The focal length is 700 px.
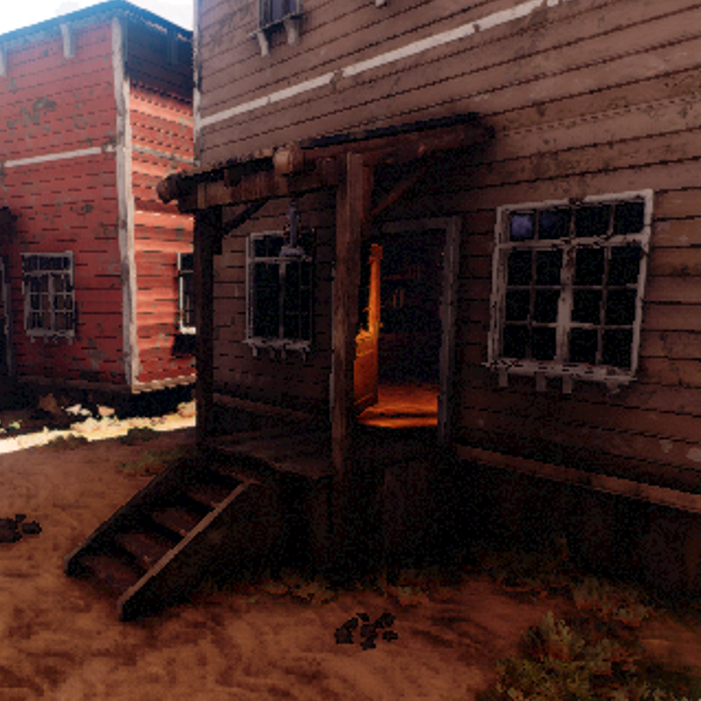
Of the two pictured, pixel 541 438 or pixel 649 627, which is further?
pixel 541 438

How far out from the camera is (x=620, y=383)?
624cm

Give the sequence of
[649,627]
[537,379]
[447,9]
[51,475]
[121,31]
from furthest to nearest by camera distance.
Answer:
[121,31] > [51,475] > [447,9] > [537,379] > [649,627]

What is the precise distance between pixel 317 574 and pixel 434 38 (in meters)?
5.37

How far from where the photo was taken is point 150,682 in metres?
4.44

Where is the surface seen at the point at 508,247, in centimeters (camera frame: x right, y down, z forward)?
(141, -92, 696)

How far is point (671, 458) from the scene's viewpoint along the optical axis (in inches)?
237

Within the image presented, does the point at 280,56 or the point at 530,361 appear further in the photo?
the point at 280,56

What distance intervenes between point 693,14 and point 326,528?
4.85 metres

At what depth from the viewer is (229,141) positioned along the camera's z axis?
1009 cm

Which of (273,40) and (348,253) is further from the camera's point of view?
(273,40)

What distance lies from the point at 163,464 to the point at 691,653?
19.9 feet

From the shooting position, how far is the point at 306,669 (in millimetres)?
4765

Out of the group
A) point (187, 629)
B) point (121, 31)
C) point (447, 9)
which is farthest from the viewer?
point (121, 31)

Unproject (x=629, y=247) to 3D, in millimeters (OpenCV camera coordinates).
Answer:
(2260, -815, 6387)

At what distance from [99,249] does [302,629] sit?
346 inches

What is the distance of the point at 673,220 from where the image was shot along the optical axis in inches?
236

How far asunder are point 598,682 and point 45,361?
1131cm

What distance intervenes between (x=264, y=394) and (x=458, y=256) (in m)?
3.68

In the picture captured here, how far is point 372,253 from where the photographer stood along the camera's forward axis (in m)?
9.60

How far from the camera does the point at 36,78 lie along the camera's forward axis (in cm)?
1240

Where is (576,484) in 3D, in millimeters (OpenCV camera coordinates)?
(1943, 1218, 6468)

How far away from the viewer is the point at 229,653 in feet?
16.1
